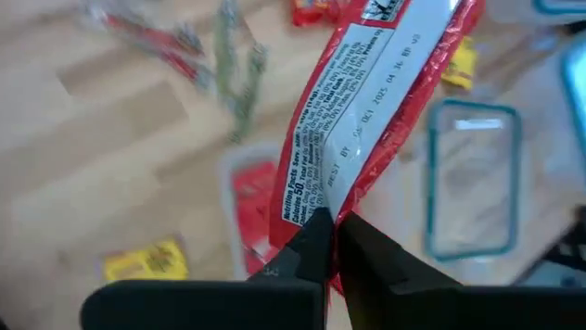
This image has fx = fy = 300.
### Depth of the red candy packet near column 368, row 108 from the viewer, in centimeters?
10.0

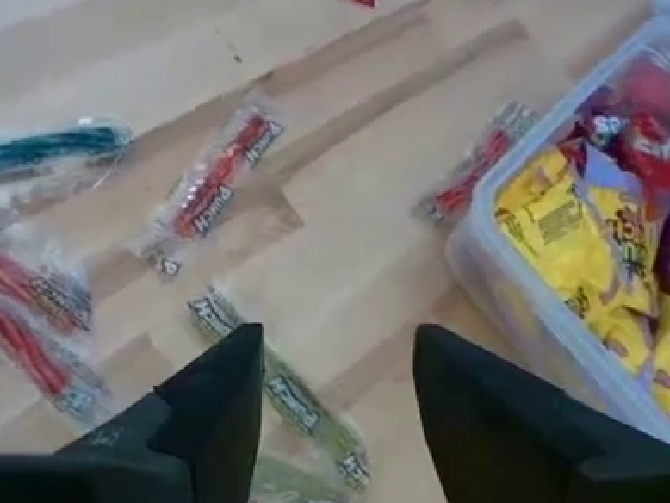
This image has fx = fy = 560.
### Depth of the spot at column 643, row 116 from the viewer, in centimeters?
36.3

